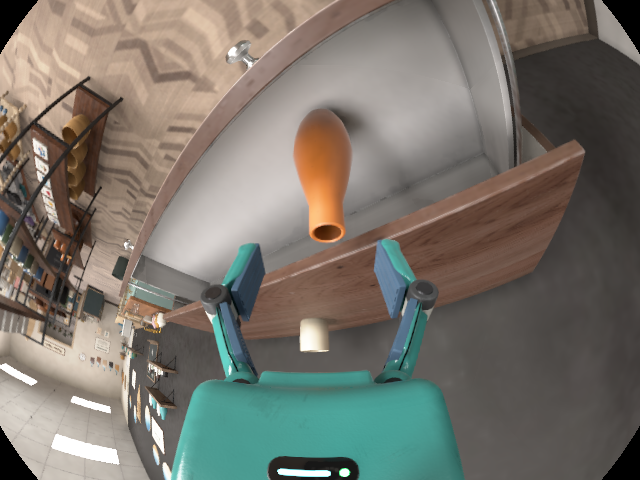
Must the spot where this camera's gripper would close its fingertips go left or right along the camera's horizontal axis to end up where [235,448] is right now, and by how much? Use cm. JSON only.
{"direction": "left", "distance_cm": 1.8}

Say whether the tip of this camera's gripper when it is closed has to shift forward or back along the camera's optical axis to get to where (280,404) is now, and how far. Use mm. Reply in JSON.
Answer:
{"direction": "back", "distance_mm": 93}

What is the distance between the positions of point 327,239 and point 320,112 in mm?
191

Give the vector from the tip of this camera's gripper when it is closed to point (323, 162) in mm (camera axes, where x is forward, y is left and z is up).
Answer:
(96, -4, 99)

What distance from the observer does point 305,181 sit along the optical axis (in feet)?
0.781

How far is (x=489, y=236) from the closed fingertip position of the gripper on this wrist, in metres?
0.254

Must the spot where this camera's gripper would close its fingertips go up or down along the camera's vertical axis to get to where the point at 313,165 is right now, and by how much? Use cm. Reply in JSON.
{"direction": "up", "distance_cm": 9.6}

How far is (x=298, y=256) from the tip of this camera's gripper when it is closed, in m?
0.469

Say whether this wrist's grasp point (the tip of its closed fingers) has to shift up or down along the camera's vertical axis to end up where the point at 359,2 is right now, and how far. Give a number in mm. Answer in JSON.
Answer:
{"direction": "up", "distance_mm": 151}

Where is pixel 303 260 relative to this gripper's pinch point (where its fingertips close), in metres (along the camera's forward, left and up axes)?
(0.179, 0.023, -0.014)

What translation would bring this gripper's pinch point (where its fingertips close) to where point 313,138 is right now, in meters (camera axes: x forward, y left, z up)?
(0.111, 0.007, 0.136)

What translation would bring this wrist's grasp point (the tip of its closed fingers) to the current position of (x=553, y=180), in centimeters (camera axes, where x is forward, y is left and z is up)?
(1.0, -26.4, 8.2)

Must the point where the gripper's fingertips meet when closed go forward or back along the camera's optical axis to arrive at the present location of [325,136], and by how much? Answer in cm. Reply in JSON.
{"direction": "forward", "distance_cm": 11.0}

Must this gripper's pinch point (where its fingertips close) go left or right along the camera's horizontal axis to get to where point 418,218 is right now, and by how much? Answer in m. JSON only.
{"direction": "right", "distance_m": 0.107}

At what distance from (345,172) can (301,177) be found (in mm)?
50

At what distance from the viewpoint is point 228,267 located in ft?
2.560

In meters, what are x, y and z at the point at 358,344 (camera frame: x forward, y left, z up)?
(0.669, -0.126, -0.343)

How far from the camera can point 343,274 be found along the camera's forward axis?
1.040 feet

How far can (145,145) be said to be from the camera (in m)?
1.156
